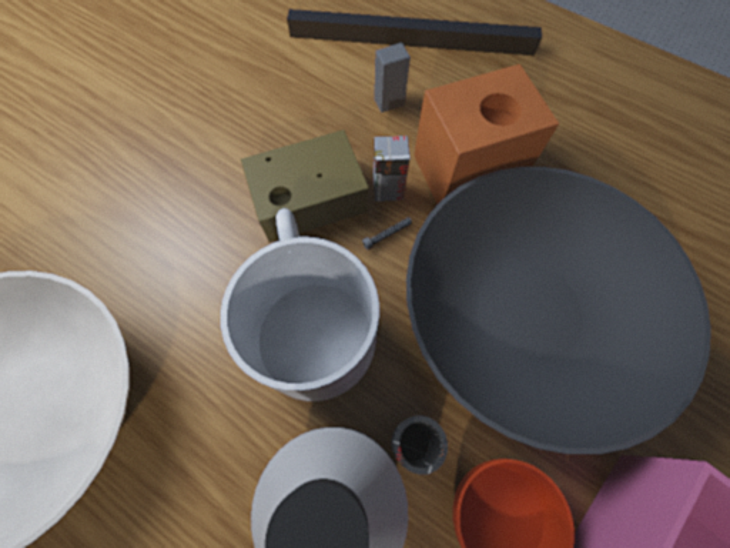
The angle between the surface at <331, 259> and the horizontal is 90°.
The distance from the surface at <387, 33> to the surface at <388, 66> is 9 cm.
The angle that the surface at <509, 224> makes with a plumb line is 54°.
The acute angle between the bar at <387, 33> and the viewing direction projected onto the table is 84°.
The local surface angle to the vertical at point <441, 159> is 0°.
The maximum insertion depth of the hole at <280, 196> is 1 cm.
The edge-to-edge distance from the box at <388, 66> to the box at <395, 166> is 7 cm.
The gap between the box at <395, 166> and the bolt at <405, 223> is 2 cm.
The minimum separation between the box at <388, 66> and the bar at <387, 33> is 6 cm.
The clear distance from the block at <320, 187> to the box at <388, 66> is 6 cm.
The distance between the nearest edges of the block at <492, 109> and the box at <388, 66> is 5 cm.
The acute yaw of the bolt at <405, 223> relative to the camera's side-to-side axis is 31°.
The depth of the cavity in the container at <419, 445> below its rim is 4 cm.
